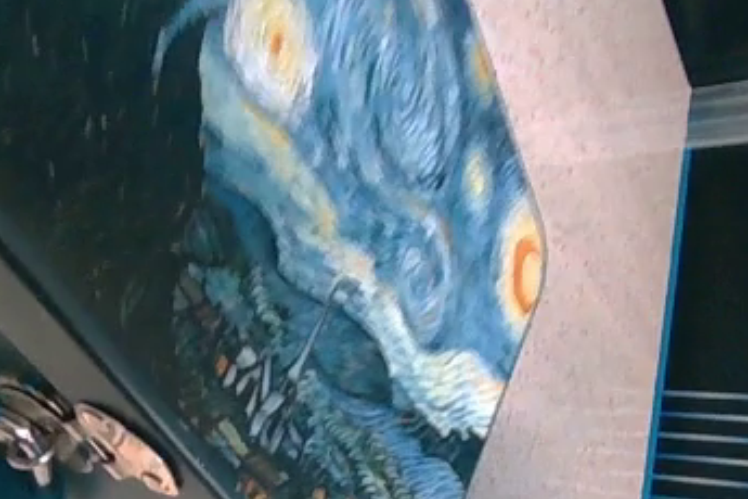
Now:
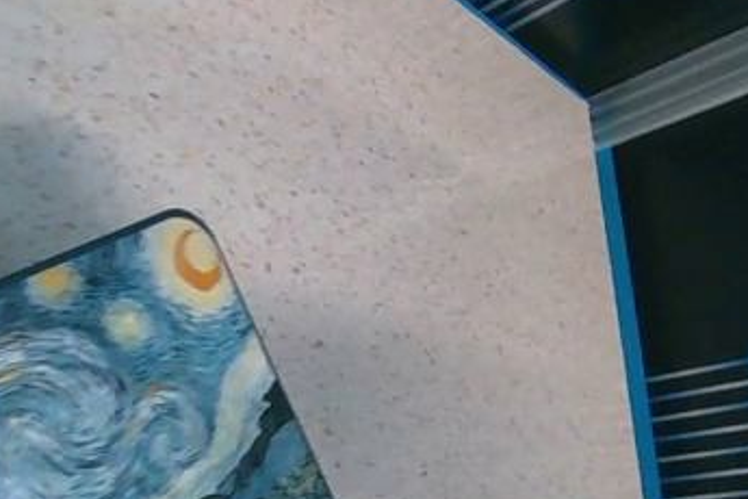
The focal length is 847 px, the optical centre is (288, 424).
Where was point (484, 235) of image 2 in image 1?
[596, 164]
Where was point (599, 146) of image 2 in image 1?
[688, 144]
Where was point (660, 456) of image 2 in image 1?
[657, 473]
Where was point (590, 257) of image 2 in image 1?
[659, 243]
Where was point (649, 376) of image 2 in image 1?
[667, 389]
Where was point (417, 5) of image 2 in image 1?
out of view
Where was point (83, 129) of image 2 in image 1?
out of view
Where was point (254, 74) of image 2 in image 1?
out of view
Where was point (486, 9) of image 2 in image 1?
out of view
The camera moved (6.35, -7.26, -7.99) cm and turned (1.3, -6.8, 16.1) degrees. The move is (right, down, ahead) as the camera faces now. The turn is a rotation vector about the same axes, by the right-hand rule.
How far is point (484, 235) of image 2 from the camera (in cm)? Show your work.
In image 1: (596, 164)
Lens distortion: small
With the camera's turn undone = (596, 164) rotated by (-1.3, 6.8, -16.1) degrees = (624, 81)
Disparity in y = 81 - 235 = -154 px
Pixels from centre = 81 - 424 = -343 px
Depth = (focal length * move down - pixels from centre * move ahead) / disparity = (847 * (-7.26) - (-343) * (-7.99)) / (-154) = (-6149.22 - 2740.57) / (-154) = -8889.79 / (-154) = 57.7 cm
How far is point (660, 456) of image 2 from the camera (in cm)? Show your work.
In image 1: (657, 473)
Lens distortion: small
With the camera's turn undone = (657, 473) rotated by (-1.3, 6.8, -16.1) degrees = (784, 370)
Disparity in x = 784 - 660 = 124 px
Pixels from centre = 784 - 288 = 496 px
Depth = (focal length * move right - pixels from centre * move ahead) / disparity = (847 * 6.35 - 496 * (-7.99)) / 124 = (5378.45 - (-3963.04)) / 124 = 9341.49 / 124 = 75.3 cm
